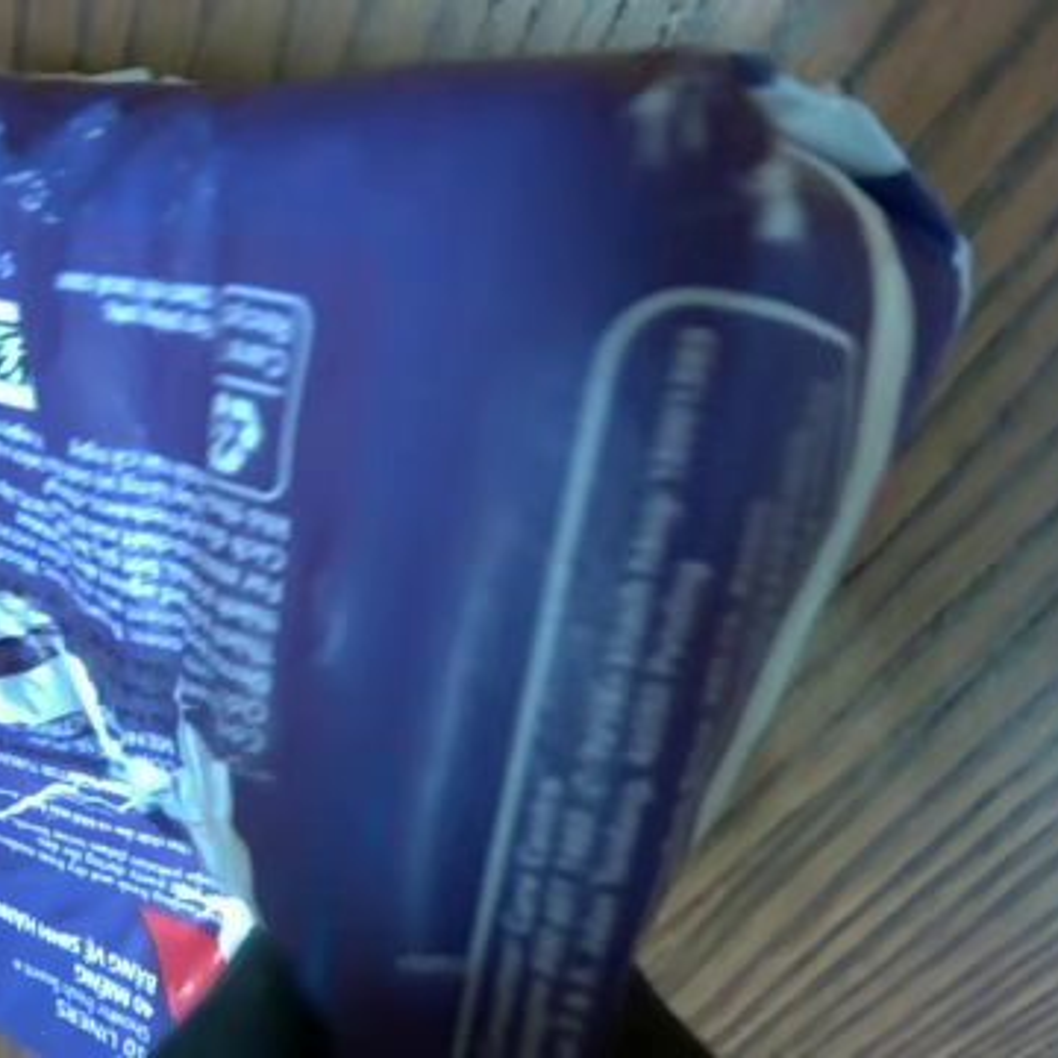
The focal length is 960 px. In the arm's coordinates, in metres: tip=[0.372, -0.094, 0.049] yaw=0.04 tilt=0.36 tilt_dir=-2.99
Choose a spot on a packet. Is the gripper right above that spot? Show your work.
Packet: pixel (339, 407)
Where the gripper would land: (569, 595)
Offset right in the image ≈ -0.001 m
Offset up in the image ≈ 0.053 m
Image right, in the arm's axes = (cos(yaw), sin(yaw)) = (cos(0.04), sin(0.04)) = (0.999, 0.040)
Image up, in the arm's axes = (-sin(yaw), cos(yaw)) = (-0.040, 0.999)
Move = offset right * image right + offset up * image up = -0.001 * (0.999, 0.040) + 0.053 * (-0.040, 0.999) = (-0.003, 0.053) m
Target = tip + move = (0.372, -0.094) + (-0.003, 0.053) = (0.369, -0.041) m
Distance to move = sqrt((-0.003)^2 + 0.053^2) = 0.053 m
Lined up (within 0.02 m)? 0.053 >= 0.02, so no
